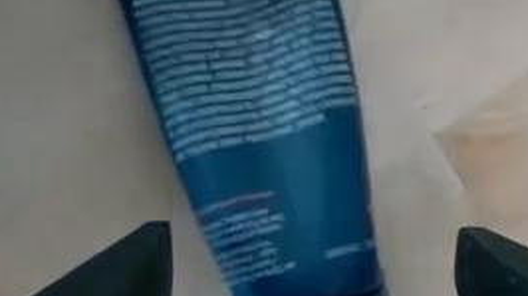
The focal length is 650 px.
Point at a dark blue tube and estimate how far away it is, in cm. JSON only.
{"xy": [243, 173], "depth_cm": 11.4}
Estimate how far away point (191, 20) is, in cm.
12.2
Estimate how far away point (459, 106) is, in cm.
14.0
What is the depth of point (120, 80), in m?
0.130
